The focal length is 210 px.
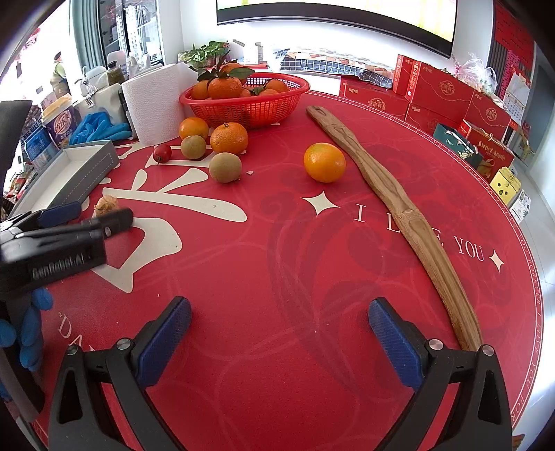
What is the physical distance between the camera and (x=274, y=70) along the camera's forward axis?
108.9 cm

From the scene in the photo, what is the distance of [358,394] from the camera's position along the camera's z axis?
79mm

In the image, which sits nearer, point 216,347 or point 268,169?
point 216,347

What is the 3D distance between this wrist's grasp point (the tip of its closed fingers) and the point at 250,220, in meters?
0.05

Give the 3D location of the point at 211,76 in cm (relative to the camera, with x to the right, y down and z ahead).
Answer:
(-8.6, -20.1, 20.3)

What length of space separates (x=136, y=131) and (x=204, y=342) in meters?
0.26

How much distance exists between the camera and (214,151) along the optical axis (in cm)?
18.0

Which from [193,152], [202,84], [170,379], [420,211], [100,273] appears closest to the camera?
[170,379]

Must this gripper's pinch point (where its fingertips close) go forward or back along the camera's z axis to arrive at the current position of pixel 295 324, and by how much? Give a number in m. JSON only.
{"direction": "back", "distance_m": 0.027}

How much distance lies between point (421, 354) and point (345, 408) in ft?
0.16

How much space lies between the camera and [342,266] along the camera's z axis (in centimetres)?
12.2

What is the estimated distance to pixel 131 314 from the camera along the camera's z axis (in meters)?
0.10

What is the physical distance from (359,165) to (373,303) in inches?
5.05

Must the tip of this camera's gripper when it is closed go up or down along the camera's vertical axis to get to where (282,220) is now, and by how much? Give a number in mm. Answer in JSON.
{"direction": "up", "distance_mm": 47}

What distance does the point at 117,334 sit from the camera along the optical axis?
9.2 cm

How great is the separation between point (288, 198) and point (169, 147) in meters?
0.14

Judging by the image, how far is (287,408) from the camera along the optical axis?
0.251ft

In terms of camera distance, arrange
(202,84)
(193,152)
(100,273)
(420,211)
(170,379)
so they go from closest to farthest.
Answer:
(170,379), (100,273), (420,211), (193,152), (202,84)

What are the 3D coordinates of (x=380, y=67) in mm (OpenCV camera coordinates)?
(629, -1060, 912)

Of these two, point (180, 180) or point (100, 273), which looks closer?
point (100, 273)

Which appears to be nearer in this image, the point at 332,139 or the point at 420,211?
the point at 420,211

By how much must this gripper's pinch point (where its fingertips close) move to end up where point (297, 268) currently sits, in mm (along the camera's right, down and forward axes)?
(9, -19, -7)

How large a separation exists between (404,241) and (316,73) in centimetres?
138.4

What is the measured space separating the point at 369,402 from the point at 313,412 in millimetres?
28

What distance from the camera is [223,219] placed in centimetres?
14.3

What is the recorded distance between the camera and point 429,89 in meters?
0.72

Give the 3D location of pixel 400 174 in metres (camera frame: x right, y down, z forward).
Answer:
(0.118, -0.061, 0.180)
